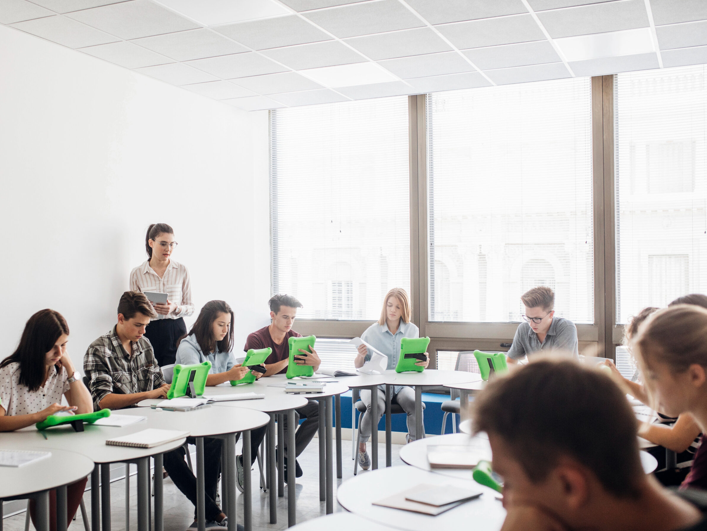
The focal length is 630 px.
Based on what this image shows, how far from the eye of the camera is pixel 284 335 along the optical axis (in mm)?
4493

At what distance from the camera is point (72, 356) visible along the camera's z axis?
4178mm

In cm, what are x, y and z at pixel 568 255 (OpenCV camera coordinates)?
(180, -8, 528)

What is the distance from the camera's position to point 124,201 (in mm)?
4620

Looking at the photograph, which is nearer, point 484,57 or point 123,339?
point 123,339

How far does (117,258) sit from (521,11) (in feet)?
10.3

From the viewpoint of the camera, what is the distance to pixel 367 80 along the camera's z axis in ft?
16.8

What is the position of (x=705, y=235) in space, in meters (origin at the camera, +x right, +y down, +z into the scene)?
(2.74, -0.23, 4.88)

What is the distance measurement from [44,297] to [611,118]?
4429mm

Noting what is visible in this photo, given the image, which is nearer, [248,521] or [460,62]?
[248,521]

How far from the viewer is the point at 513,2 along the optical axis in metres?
3.56

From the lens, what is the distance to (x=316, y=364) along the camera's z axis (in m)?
4.21

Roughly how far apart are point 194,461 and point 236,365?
4.74ft

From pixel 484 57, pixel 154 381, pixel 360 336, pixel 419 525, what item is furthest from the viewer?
pixel 360 336

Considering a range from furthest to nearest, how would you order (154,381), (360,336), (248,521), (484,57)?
1. (360,336)
2. (484,57)
3. (154,381)
4. (248,521)

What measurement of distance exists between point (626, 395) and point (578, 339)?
4704 mm

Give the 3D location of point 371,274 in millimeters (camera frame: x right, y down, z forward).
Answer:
(172, 89, 5947)

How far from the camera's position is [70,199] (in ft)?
13.7

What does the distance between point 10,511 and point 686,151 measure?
5.33 meters

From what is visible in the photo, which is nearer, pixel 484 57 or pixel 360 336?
pixel 484 57

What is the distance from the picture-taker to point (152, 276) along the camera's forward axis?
15.2ft

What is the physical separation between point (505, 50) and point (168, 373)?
3123 mm

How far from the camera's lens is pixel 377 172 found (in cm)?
596
